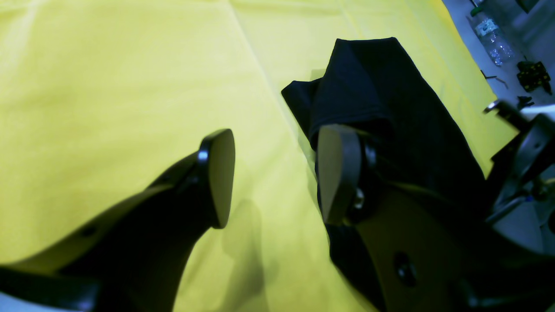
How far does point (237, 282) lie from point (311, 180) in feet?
0.343

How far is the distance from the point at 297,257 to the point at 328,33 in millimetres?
301

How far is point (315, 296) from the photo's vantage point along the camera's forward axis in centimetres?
18.2

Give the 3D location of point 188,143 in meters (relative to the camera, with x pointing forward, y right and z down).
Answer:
(0.189, -0.075, -0.012)

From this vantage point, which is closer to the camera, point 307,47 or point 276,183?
point 276,183

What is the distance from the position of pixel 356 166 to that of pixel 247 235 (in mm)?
124

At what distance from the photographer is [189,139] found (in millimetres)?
191

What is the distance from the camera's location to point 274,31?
28.6 centimetres

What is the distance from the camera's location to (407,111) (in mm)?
334

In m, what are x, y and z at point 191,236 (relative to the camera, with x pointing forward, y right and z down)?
(0.088, -0.034, 0.029)

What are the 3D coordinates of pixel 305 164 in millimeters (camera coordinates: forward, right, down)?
(224, 22, 6)

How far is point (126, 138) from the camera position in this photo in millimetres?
171

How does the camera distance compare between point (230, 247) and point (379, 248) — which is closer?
point (379, 248)

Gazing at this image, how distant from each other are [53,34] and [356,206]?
246mm

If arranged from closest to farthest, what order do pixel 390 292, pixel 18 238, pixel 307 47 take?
pixel 390 292
pixel 18 238
pixel 307 47

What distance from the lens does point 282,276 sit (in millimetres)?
178

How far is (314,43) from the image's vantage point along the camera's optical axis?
312mm

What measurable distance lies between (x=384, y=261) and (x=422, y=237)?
0.068 ft

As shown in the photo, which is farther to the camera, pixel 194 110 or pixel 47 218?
pixel 194 110

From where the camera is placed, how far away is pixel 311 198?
0.212 m

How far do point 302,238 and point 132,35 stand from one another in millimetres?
227

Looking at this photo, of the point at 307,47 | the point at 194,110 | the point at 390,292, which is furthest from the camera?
the point at 307,47

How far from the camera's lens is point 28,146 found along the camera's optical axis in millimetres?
146
